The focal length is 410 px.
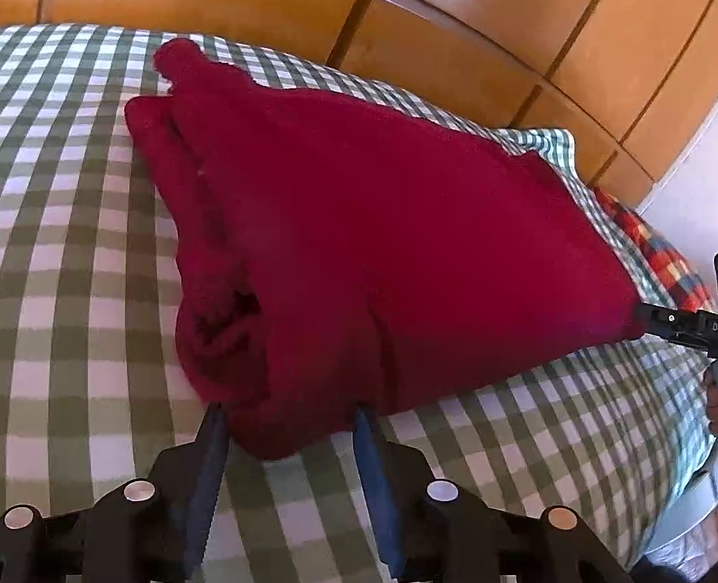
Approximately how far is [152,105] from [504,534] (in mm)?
251

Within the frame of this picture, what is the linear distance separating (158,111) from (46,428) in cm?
17.9

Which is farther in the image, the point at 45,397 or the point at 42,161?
the point at 42,161

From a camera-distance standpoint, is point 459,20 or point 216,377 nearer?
point 216,377

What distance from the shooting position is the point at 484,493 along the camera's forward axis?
152mm

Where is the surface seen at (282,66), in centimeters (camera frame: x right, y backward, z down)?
(-7.0, -37.0, -23.5)

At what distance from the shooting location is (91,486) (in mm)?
87

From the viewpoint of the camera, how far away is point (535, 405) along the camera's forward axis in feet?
0.686

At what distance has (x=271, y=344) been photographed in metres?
0.117

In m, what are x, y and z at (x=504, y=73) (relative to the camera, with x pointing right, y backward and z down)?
(0.268, -0.605, -0.377)

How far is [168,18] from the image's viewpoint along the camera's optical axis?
1.243ft

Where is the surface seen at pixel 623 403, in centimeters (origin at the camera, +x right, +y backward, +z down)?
(22.0, -27.0, 8.4)

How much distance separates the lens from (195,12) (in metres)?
0.389

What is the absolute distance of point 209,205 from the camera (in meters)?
0.153

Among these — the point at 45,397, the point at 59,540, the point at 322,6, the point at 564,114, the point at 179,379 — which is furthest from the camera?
the point at 564,114

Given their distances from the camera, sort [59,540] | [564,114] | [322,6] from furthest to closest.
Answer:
[564,114] → [322,6] → [59,540]

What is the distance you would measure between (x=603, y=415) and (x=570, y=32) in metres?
0.660

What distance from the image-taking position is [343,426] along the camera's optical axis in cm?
12.7

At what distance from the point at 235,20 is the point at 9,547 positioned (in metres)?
0.554

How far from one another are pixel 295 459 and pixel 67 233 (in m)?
0.132

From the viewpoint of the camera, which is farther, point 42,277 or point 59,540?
point 42,277

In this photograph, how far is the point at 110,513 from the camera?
56mm
